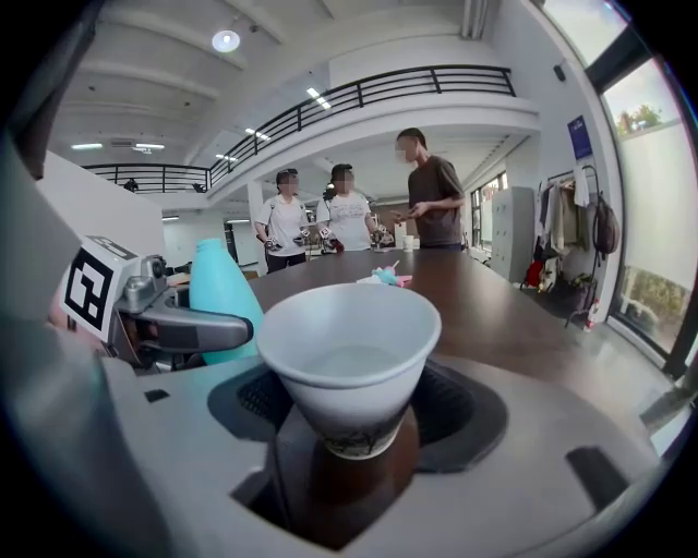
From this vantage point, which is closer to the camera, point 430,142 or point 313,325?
point 313,325

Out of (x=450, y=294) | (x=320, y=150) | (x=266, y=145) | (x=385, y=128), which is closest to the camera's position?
(x=450, y=294)

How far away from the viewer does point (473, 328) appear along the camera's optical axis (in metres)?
0.19

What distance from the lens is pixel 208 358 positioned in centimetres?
11.8

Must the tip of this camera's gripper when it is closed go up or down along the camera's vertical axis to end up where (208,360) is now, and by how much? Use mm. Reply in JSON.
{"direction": "down", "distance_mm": 33}

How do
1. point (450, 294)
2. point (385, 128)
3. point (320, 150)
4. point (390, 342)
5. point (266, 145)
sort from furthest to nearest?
point (266, 145), point (320, 150), point (385, 128), point (450, 294), point (390, 342)

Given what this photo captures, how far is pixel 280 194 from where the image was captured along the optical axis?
4.718ft

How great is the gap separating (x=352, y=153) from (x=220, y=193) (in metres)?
3.88

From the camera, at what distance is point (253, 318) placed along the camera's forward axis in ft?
0.51

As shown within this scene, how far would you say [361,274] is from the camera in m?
0.51

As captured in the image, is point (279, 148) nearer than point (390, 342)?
No

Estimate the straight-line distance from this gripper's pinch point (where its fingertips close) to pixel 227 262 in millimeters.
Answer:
139

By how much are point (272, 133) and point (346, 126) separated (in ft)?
6.41

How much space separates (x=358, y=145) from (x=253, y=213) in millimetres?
2623

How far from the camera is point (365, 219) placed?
1.56 meters

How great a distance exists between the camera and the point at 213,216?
5.00 m

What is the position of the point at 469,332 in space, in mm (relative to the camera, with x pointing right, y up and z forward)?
(156, -81, 183)

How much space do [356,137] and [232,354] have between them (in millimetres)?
2910

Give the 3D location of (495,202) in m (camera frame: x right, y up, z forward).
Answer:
(2.681, 1.296, 2.335)

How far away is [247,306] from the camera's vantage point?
0.15m

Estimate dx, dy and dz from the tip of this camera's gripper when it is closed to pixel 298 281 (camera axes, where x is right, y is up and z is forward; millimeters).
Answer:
(-156, 22, 378)

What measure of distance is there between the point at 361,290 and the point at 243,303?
0.419 feet

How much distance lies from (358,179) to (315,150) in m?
2.34

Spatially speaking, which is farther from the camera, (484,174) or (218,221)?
(218,221)

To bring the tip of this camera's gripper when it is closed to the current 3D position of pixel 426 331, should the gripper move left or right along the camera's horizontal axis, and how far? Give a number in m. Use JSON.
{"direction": "right", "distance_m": 0.040}

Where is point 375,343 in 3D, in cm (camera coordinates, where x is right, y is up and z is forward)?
(1.5, -4.4, 9.4)

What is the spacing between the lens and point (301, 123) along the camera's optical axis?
2492 mm
